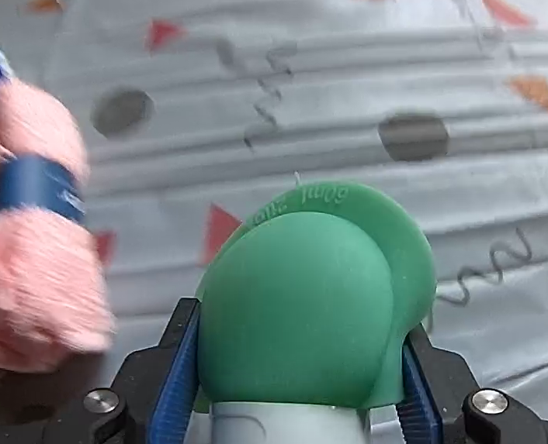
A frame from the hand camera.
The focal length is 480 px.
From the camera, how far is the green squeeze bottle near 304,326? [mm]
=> 94 millimeters
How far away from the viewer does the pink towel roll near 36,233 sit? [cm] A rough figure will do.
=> 15 centimeters
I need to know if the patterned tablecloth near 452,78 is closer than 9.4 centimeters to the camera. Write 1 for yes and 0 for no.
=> 0
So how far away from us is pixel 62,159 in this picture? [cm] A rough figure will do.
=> 18 centimeters
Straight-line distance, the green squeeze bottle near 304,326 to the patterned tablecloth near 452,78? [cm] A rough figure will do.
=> 17 centimeters
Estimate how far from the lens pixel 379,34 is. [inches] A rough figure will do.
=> 9 inches
